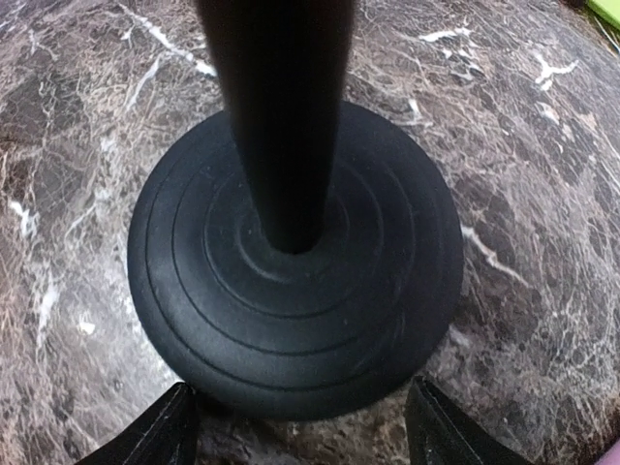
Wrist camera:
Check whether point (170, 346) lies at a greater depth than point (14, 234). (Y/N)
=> N
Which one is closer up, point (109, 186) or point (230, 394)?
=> point (230, 394)
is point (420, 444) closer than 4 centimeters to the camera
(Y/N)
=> N
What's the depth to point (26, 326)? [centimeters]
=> 10.1 centimeters
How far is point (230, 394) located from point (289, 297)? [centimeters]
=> 3.4 centimeters
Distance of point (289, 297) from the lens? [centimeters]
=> 8.8 centimeters
